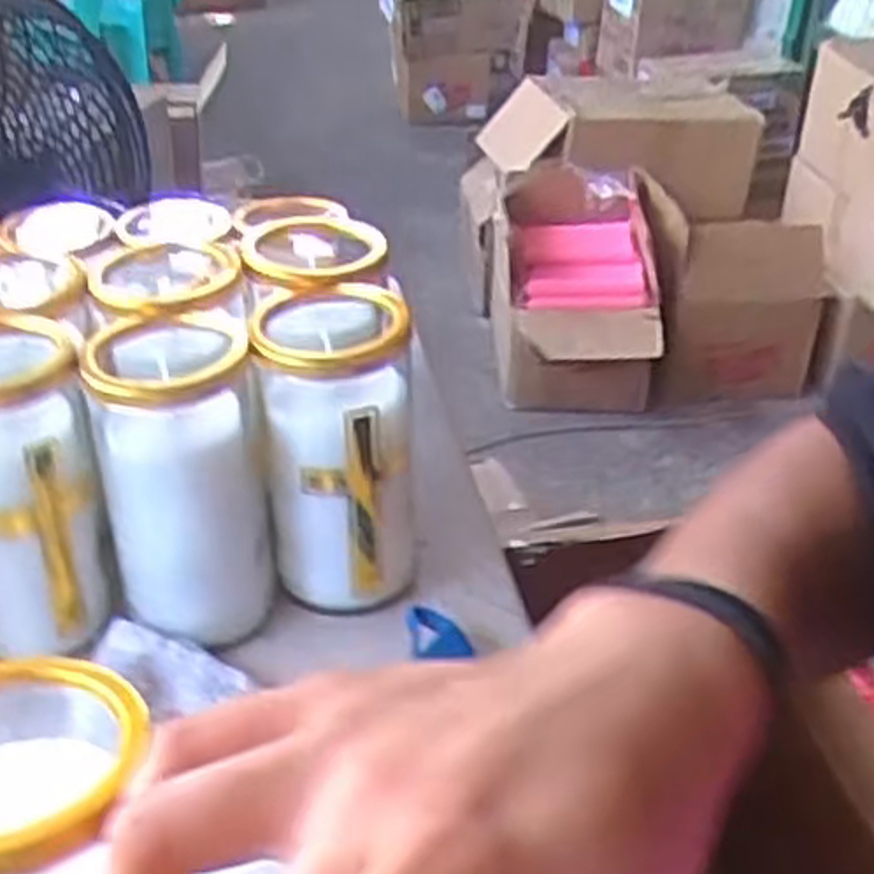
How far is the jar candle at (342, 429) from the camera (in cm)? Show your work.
Endpoints: (327, 285), (363, 611)
True size: about 14.8 cm
Apparent size = sqrt((363 - 327)^2 + (611 - 285)^2) = 328 px
Focal length: about 1130 px
Distance = focal length * true size / apparent size = 1130 * 14.8 / 328 = 51.0 cm
